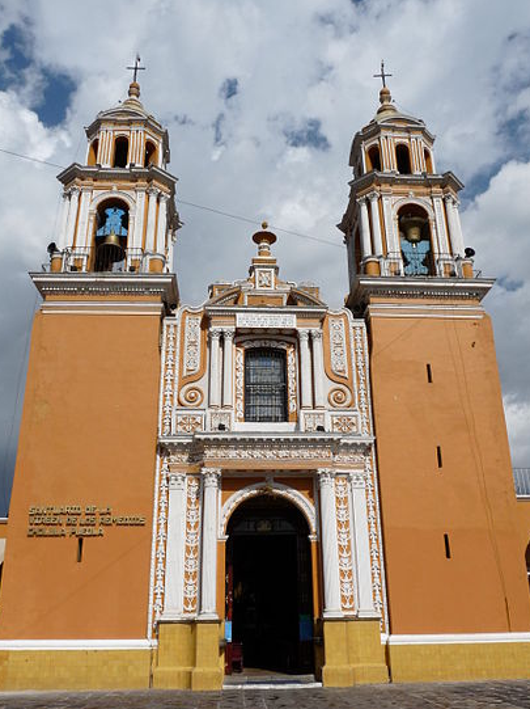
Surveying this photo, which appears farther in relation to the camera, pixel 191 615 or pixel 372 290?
pixel 372 290

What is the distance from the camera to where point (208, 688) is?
521 inches

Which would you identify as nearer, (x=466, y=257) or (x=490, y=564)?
(x=490, y=564)

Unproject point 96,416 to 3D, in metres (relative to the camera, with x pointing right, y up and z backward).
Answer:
(-4.29, -1.57, -15.74)

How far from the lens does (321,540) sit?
14.9 m

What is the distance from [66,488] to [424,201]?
13.8 m

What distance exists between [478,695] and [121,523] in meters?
8.48

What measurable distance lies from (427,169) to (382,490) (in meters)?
11.3

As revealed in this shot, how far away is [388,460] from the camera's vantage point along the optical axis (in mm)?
15868

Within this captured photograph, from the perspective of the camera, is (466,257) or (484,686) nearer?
(484,686)

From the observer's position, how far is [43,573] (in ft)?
46.8

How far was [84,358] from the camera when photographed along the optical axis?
16392mm

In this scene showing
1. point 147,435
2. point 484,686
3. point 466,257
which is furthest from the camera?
point 466,257

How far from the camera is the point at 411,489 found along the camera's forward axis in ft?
51.2

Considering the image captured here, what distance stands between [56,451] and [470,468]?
34.4 feet

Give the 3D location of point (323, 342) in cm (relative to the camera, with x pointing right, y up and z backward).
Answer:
(164, 33, -1725)

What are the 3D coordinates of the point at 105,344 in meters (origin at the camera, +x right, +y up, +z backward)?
(-4.27, 0.28, -16.59)

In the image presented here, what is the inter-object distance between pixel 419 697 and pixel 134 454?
829 centimetres

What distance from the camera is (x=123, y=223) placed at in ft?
63.9

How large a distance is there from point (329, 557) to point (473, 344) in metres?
7.25

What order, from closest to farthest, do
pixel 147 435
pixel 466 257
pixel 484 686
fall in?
pixel 484 686
pixel 147 435
pixel 466 257

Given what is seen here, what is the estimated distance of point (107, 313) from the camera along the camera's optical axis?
55.7ft

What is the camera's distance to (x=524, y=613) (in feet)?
48.1
